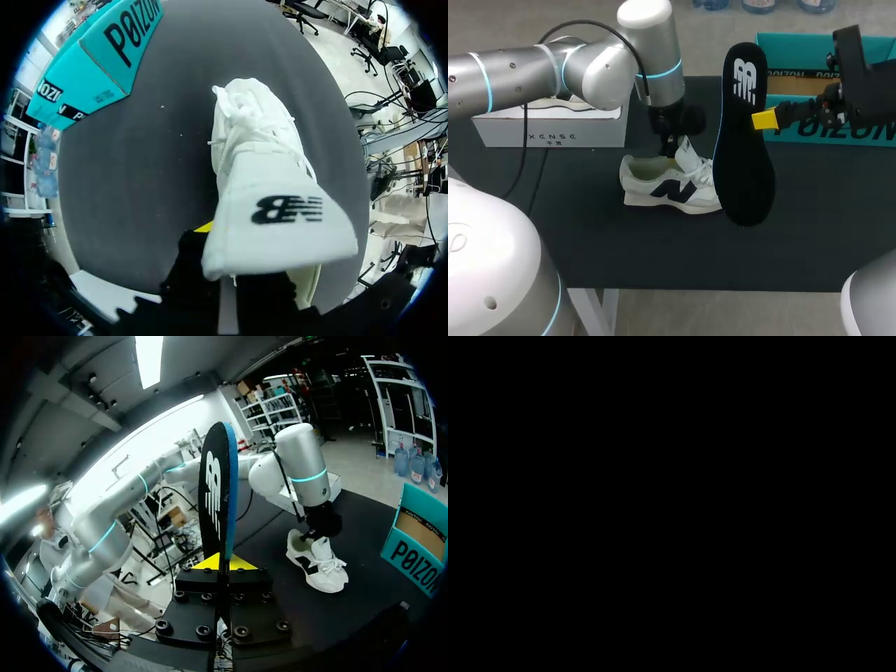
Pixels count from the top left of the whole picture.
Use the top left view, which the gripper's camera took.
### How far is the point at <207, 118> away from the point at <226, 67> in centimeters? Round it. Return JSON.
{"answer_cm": 10}

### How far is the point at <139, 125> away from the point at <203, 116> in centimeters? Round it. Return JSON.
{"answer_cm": 10}

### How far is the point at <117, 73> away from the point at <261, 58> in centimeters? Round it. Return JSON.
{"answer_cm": 26}

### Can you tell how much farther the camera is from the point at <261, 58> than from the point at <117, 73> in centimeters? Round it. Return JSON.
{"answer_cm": 6}

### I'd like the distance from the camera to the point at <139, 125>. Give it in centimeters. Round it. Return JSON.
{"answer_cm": 20}

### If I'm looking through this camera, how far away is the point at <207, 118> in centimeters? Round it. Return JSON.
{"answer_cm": 20}

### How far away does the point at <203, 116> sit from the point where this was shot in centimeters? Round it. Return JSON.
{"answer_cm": 20}

